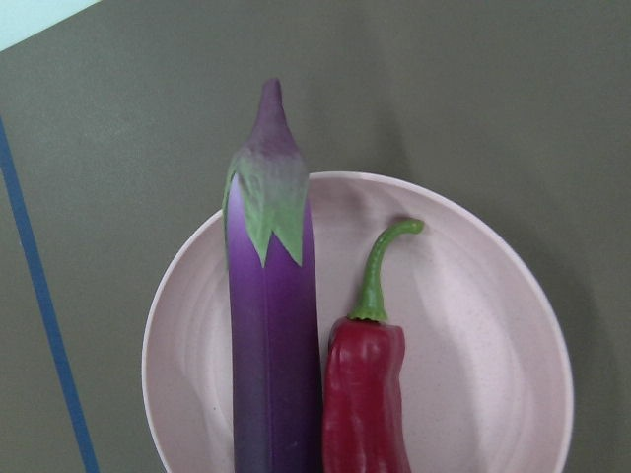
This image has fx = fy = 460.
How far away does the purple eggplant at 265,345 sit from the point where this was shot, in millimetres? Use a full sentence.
The camera is separated from the purple eggplant at 265,345 by 192 millimetres.
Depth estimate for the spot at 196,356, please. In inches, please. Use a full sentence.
Looking through the camera, the spot at 196,356 is about 10 inches away.
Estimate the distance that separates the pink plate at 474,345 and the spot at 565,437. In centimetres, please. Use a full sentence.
distance from the pink plate at 474,345 to the spot at 565,437 is roughly 5 centimetres
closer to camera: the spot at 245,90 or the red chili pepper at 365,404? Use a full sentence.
Of the spot at 245,90 and the red chili pepper at 365,404, the shallower in depth is the red chili pepper at 365,404.
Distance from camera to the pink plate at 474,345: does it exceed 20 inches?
no
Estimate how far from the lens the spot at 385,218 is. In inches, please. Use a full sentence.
The spot at 385,218 has a depth from the camera of 9 inches.
